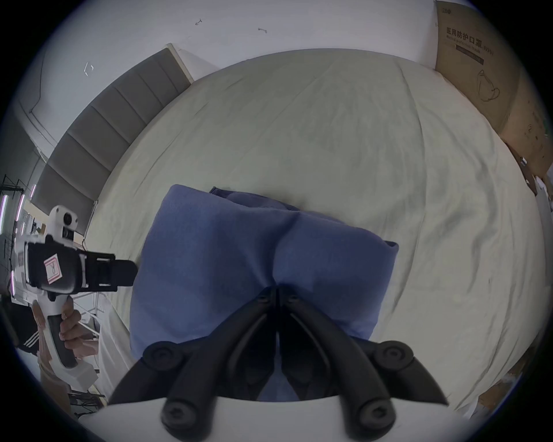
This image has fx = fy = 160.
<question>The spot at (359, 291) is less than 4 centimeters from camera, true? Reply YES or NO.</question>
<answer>NO</answer>
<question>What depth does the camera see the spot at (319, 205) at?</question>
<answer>15.3 centimeters</answer>
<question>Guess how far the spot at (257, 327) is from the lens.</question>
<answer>6.7 centimeters</answer>
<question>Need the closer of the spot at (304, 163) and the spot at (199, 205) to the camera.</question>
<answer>the spot at (199, 205)</answer>
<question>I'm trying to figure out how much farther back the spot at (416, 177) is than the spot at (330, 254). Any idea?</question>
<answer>3.3 centimeters</answer>
